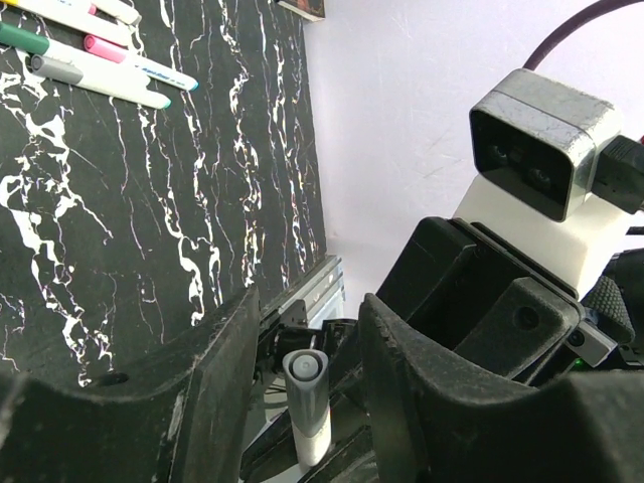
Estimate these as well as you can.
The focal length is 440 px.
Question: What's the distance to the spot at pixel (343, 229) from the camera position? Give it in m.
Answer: approx. 0.813 m

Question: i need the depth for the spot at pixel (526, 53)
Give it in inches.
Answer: approx. 25.5 in

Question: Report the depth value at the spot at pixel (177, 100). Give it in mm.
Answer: approx. 410 mm

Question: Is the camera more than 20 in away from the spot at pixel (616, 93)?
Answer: yes

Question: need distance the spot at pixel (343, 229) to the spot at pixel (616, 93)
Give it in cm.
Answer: approx. 46.5 cm

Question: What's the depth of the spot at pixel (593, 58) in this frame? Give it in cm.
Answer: approx. 62.5 cm

